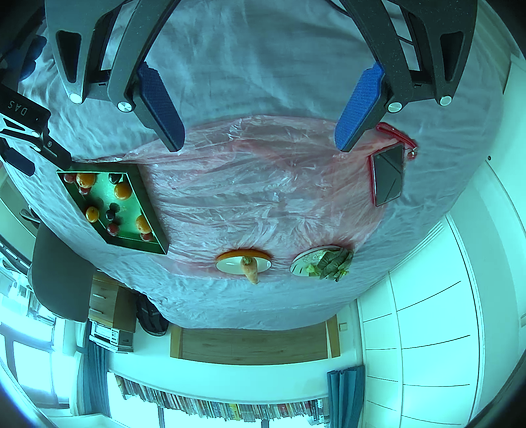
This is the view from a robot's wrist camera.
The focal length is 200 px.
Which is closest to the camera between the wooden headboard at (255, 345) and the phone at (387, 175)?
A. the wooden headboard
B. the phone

B

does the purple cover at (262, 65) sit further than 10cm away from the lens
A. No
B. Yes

B

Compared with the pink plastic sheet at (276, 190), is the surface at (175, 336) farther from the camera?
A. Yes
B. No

A

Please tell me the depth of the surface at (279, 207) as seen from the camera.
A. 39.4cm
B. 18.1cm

A

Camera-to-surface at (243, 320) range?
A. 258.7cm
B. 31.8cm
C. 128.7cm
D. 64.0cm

C

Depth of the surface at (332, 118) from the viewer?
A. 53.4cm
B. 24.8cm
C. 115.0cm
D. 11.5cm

B

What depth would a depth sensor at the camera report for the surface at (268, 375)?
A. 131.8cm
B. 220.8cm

A

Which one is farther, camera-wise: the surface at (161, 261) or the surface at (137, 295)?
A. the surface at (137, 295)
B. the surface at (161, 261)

A

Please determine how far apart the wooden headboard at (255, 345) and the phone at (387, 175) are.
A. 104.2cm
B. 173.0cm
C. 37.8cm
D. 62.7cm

B

